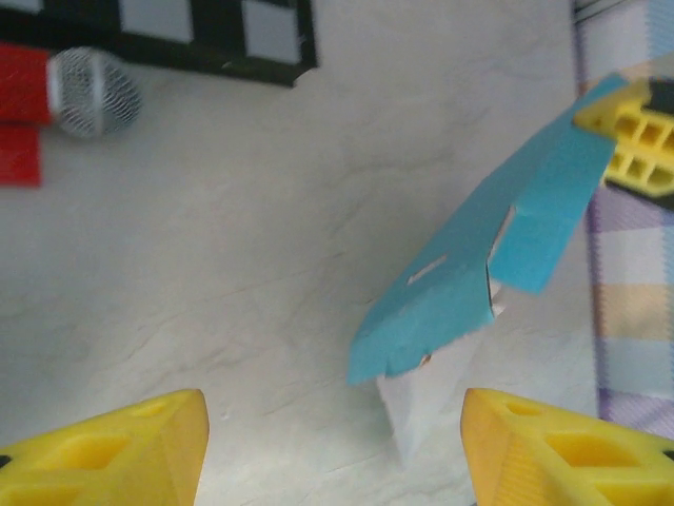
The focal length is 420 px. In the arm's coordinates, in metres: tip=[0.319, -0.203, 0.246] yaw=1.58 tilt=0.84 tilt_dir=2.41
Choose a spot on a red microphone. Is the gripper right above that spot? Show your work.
Red microphone: pixel (63, 95)
Going straight down, the gripper lands at: (129, 344)
Error right in the image ≈ -0.049 m
Error up in the image ≈ 0.136 m
Image right, in the arm's axes = (cos(yaw), sin(yaw)) = (cos(1.58), sin(1.58)) = (-0.009, 1.000)
Image up, in the arm's axes = (-sin(yaw), cos(yaw)) = (-1.000, -0.009)
Move = error right · image right + error up · image up = -0.049 · (-0.009, 1.000) + 0.136 · (-1.000, -0.009) = (-0.136, -0.050) m
Goal = tip + move = (0.319, -0.203) + (-0.136, -0.050) = (0.183, -0.253) m
Length of the move = √((-0.136)² + (-0.050)²) = 0.145 m
Lined up (within 0.02 m)? 0.145 ≥ 0.02, so no
